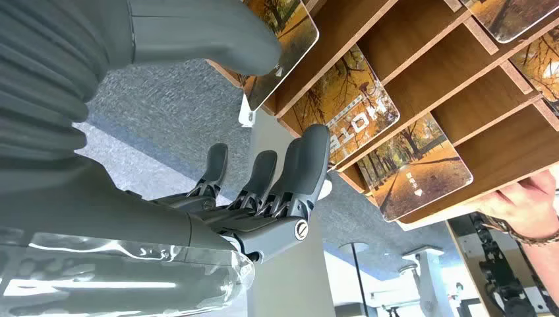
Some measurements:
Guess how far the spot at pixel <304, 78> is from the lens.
6 in, roughly.

